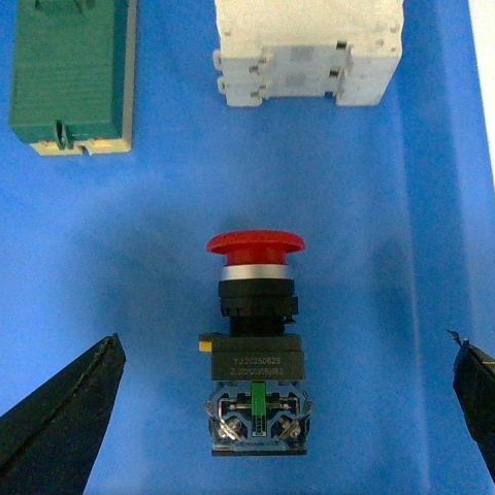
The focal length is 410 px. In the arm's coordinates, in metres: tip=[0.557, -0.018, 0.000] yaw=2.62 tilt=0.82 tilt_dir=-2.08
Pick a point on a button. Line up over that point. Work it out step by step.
Button: pixel (255, 355)
Spot straight below the gripper: (271, 351)
Gap right in the image ≈ -0.005 m
Gap up in the image ≈ -0.002 m
Image right, in the arm's axes = (cos(yaw), sin(yaw)) = (cos(2.62), sin(2.62)) = (-0.867, 0.498)
Image up, in the arm's axes = (-sin(yaw), cos(yaw)) = (-0.498, -0.867)
Move = gap right * image right + gap up * image up = -0.005 * (-0.867, 0.498) + (-0.002) * (-0.498, -0.867) = (0.005, -0.001) m
New position = tip + move = (0.557, -0.018) + (0.005, -0.001) = (0.562, -0.019) m
Distance to move = sqrt(0.005^2 + (-0.001)^2) = 0.005 m
Lined up before the move (within 0.02 m)? 0.005 < 0.02, so yes
